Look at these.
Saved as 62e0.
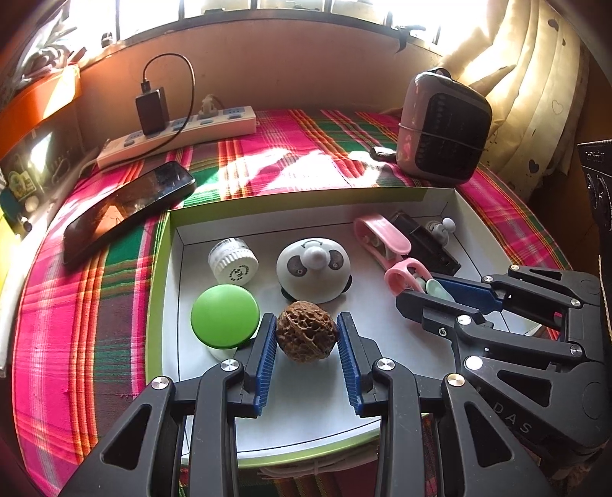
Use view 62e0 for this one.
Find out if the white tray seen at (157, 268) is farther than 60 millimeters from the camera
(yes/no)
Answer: yes
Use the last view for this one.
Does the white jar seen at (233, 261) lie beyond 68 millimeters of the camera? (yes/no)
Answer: yes
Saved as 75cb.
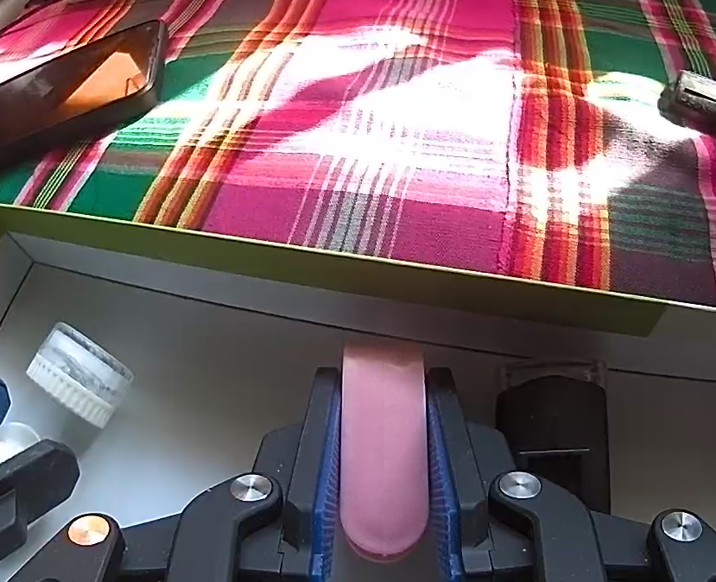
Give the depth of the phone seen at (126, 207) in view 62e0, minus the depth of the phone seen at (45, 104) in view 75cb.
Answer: -42 millimeters
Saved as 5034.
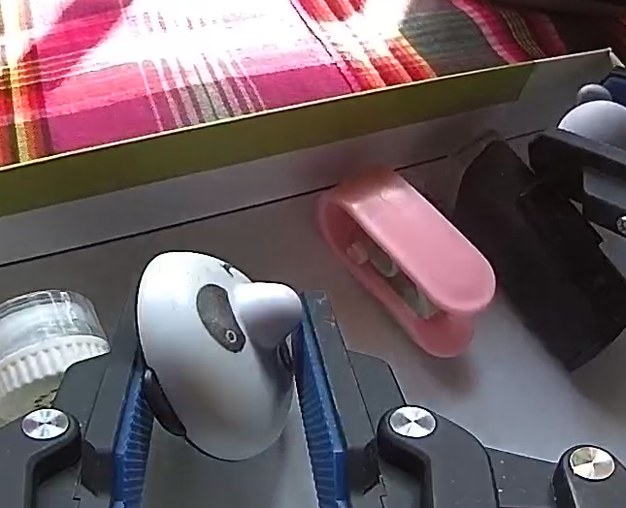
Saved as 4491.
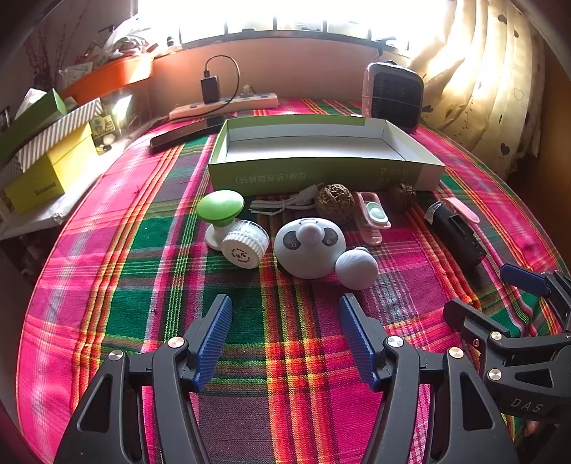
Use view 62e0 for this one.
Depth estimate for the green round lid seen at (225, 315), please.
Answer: 100 millimeters
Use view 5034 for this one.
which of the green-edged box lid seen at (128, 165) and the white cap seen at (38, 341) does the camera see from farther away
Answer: the green-edged box lid
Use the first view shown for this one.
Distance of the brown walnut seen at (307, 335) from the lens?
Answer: 105 millimeters
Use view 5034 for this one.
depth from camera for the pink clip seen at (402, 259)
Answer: 131 millimeters
